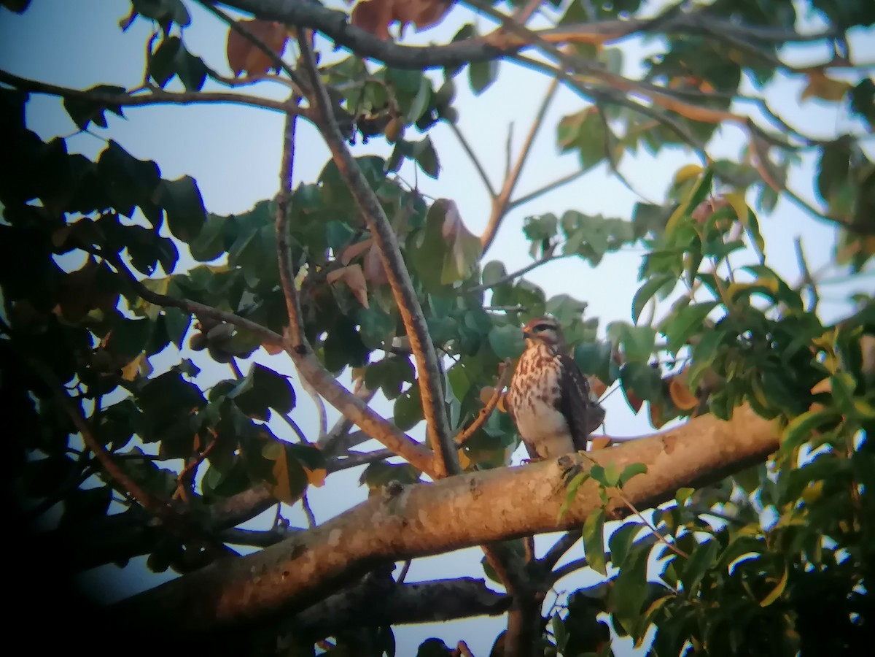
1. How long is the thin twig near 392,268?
1.05 m
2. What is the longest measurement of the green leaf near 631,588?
0.16 m
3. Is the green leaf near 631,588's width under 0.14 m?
yes
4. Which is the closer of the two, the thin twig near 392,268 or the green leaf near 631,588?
the green leaf
